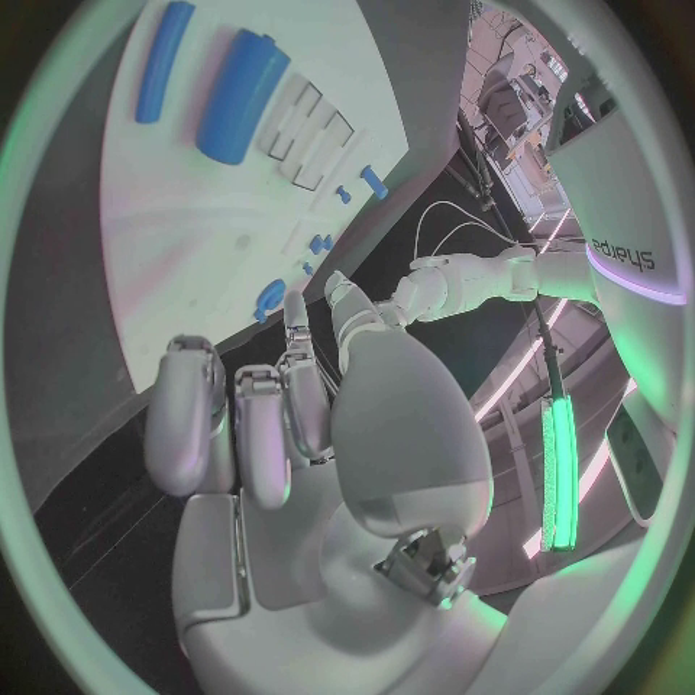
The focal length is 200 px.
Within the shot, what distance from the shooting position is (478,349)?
933 millimetres

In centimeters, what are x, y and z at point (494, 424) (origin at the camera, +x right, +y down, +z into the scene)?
(221.3, 89.7, 221.5)

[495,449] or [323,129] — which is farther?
[495,449]

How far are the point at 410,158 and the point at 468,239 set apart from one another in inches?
17.87

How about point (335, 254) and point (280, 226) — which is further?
point (335, 254)

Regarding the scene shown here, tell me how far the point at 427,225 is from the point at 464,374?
2.332 feet

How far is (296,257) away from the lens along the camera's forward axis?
1.015 ft

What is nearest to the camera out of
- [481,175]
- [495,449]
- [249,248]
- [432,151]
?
[249,248]

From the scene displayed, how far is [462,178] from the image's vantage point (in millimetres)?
542

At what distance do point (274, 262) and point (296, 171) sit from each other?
0.143 metres

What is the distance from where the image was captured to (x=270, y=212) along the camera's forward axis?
181 mm

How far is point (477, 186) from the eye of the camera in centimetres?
53.9

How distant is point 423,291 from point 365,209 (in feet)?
0.605

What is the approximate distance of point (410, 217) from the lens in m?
0.665

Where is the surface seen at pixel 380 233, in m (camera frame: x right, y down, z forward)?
(0.141, -0.322, 0.644)

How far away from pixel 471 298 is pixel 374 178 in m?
0.292

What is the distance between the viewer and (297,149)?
128 millimetres

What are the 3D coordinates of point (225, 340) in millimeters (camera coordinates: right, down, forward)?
(-215, -9, 330)

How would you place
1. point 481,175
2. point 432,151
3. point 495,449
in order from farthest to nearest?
point 495,449 → point 481,175 → point 432,151

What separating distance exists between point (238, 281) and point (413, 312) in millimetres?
302

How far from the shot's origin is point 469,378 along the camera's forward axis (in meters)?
0.985

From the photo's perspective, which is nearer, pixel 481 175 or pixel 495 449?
pixel 481 175

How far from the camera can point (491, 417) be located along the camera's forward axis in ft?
7.591
